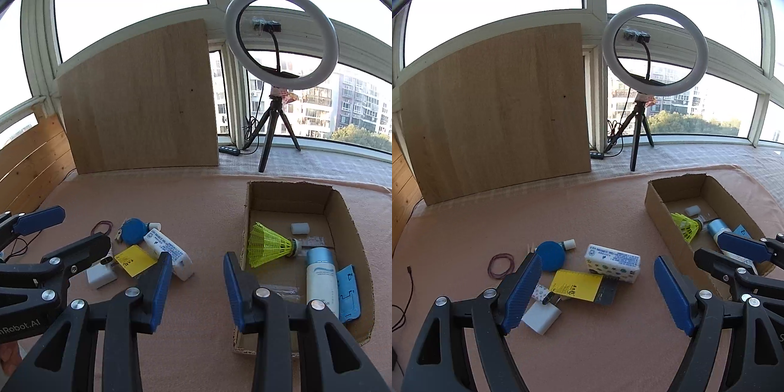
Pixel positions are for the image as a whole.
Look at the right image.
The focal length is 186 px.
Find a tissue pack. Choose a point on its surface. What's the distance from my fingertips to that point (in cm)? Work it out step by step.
Where the fingertips would meet: at (597, 253), depth: about 13.1 cm
Tissue pack: at (612, 263), depth: about 23.7 cm
Ahead = object depth - fingertip depth = 23.7 - 13.1 = 10.6 cm
Right of the fingertips: about 2.0 cm
Down from the fingertips: about 4.2 cm
Straight-line distance = sqrt(ahead^2 + right^2 + down^2) = sqrt(10.6^2 + 2.0^2 + 4.2^2) = 11.6 cm
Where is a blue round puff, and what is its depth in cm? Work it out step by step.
Position in the image: (551, 256)
Opposite edges: (546, 241), (557, 270)
Apparent size = sqrt((557 - 546)^2 + (270 - 241)^2) = 31 px
Physical size: about 5.0 cm
Depth = focal length * physical size / apparent size = 186 * 5.0 / 31 = 30.0 cm
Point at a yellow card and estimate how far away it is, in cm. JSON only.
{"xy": [575, 285], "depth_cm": 24.5}
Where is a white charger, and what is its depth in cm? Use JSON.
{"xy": [542, 317], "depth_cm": 20.7}
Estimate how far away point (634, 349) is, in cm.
18.9
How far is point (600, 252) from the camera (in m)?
0.25
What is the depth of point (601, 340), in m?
0.20
